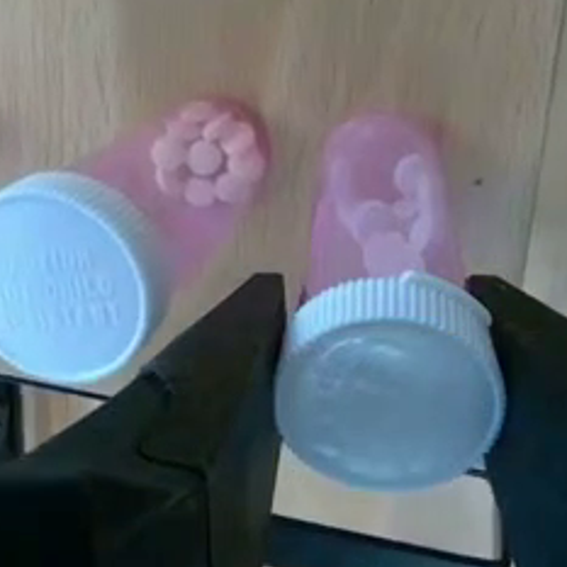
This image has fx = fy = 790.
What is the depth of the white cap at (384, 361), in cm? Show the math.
Actual size: about 2.4 cm
Edge pixels: (373, 280), (402, 490)
Size in pixels = sqrt((402 - 373)^2 + (490 - 280)^2) = 212 px
Depth = focal length * actual size / size in pixels = 790 * 2.4 / 212 = 8.9 cm
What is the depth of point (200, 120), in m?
0.148
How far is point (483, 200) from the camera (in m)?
0.143
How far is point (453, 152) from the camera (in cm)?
14.2
